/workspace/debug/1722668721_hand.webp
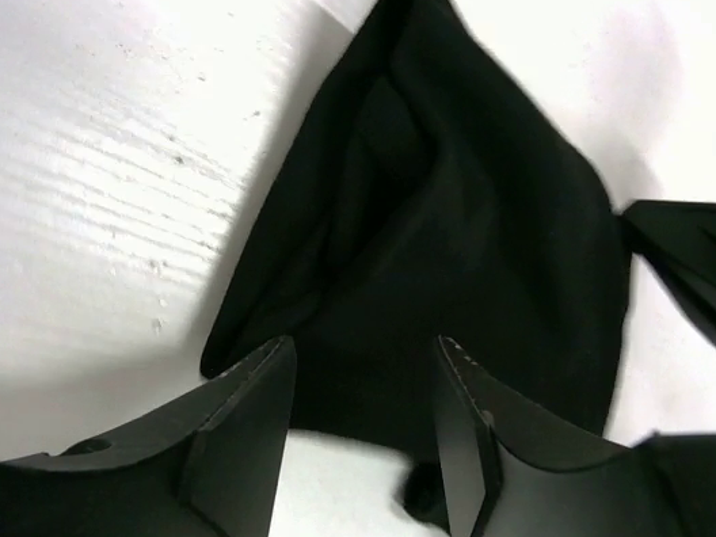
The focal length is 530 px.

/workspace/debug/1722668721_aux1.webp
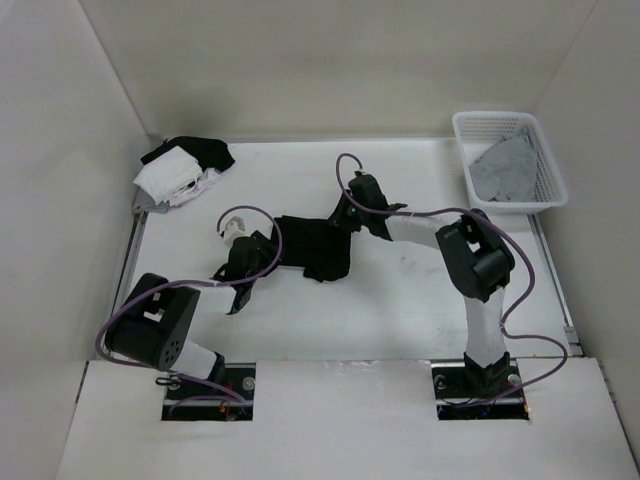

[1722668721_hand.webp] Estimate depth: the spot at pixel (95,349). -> 13.6 centimetres.
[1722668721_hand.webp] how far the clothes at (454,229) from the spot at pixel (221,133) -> 9.2 centimetres.
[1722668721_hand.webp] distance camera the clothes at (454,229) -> 20.1 centimetres.
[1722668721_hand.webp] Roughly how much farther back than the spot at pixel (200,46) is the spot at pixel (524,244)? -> 7.7 centimetres.
